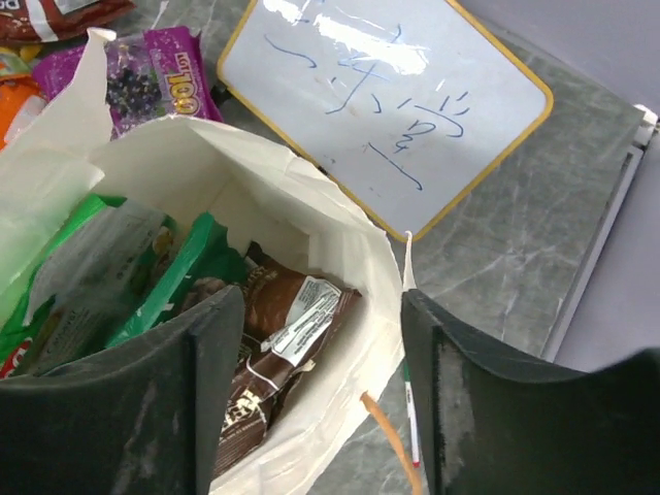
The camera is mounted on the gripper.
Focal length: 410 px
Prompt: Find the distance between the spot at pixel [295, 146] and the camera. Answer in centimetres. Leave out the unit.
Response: 46.2

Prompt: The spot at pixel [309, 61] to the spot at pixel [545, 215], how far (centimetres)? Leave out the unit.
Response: 33.6

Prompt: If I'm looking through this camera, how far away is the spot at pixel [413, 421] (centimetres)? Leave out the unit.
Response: 47.5

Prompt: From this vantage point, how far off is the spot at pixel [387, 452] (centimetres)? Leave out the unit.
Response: 47.4

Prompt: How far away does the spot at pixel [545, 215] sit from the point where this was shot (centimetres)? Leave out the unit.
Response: 50.2

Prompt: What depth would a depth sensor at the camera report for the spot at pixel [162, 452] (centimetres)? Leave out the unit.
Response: 7.8

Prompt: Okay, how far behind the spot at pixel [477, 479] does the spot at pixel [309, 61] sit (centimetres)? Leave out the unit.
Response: 34.7

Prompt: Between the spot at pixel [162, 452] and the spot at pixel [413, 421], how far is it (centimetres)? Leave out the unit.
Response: 44.7

